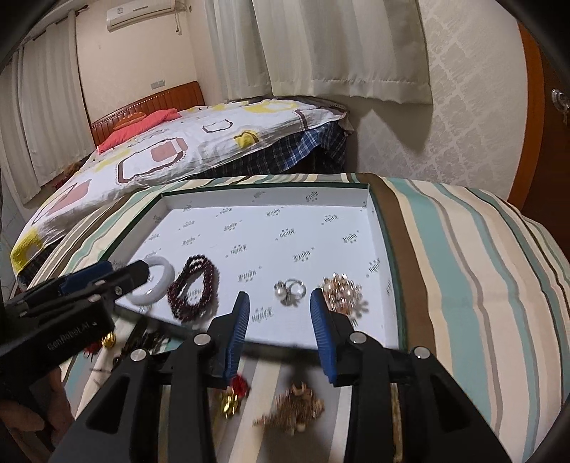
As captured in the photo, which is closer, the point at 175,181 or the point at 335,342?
the point at 335,342

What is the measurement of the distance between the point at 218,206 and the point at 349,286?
0.235 meters

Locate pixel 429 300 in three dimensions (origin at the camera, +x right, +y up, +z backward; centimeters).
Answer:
(13.8, -5.1, -16.0)

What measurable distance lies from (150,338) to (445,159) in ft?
2.843

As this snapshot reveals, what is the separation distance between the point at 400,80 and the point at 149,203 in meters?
0.733

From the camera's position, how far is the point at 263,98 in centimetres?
110.8

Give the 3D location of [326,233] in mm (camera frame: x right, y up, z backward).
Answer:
(56, 12, -248)

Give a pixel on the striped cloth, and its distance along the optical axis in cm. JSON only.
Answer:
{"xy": [463, 249], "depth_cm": 19.6}

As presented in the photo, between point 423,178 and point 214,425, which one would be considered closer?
point 214,425

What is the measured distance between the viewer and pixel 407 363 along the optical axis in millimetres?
62

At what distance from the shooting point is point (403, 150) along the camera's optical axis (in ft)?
2.203

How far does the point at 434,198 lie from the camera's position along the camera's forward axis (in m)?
0.276

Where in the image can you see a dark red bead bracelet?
(194, 285)

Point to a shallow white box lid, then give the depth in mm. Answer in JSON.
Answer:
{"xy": [271, 194], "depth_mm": 296}

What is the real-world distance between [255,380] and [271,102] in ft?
3.781

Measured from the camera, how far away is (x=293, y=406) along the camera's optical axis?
4.69 inches

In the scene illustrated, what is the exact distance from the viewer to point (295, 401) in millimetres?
122

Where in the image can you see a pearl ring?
(290,290)

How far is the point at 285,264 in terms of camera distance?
0.728ft

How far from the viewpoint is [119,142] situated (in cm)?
145.4

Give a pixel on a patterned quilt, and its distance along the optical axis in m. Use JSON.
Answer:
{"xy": [171, 149], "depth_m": 0.637}

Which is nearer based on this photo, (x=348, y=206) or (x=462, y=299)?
(x=462, y=299)

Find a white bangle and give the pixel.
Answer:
(165, 277)
